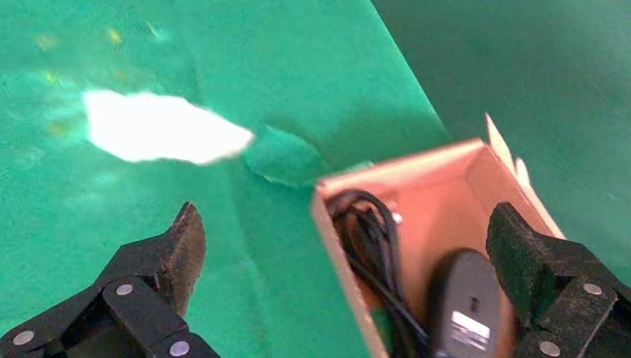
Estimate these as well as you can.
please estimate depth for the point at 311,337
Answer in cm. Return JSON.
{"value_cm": 35.0}
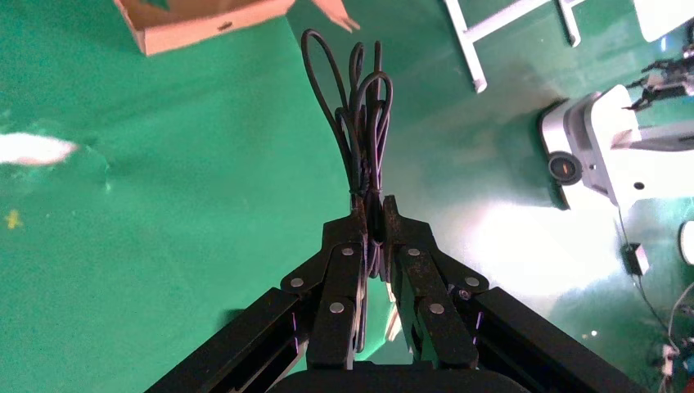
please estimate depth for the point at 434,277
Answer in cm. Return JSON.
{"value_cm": 10.0}
